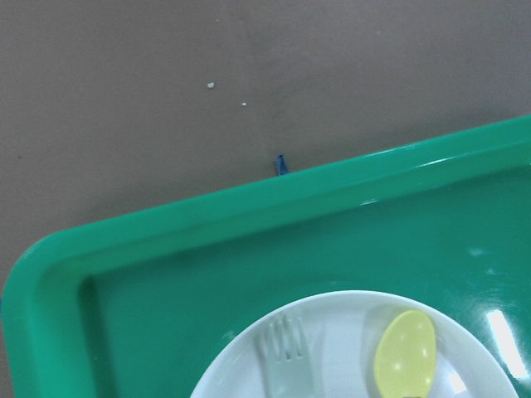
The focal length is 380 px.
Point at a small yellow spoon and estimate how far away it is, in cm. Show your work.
Location: (406, 352)
Edges: (376, 354), (436, 354)
Span in the image = 436 - 376 = 60 px
Actual span ≈ 3.2 cm
Depth = focal length * actual span / span in the image = 380 * 3.2 / 60 = 20.3 cm
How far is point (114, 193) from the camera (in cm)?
22.6
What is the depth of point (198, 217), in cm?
19.0
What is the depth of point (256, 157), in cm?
23.0
